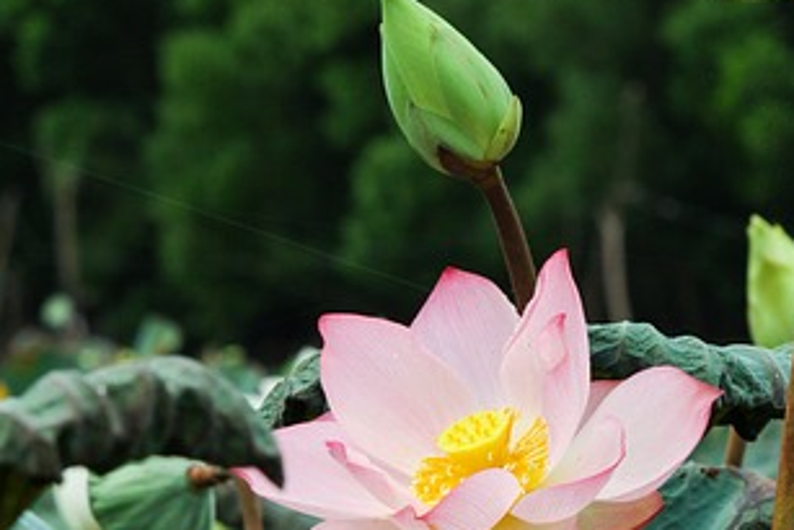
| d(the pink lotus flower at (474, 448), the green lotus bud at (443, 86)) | 0.17 metres |
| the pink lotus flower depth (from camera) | 1.90 metres |
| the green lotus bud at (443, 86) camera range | 1.90 metres |
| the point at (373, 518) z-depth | 1.86 metres |
